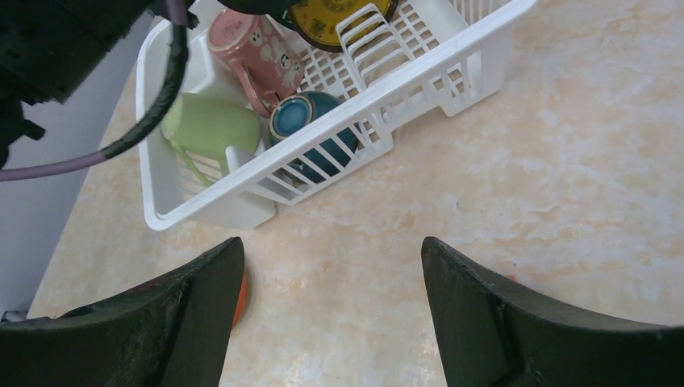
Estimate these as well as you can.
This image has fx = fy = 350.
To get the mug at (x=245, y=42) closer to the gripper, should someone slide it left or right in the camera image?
right

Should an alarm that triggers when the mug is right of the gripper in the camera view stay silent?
yes

